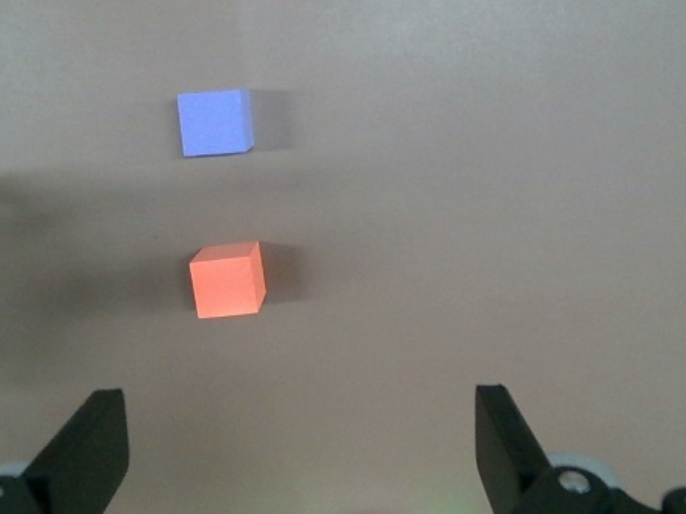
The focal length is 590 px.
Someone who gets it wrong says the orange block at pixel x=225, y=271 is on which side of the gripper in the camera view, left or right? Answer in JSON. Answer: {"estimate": "right"}
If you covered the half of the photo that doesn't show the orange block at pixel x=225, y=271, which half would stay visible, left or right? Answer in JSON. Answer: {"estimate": "left"}
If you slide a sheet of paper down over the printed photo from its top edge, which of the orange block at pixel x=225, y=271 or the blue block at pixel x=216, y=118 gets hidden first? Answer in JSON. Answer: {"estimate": "the blue block"}
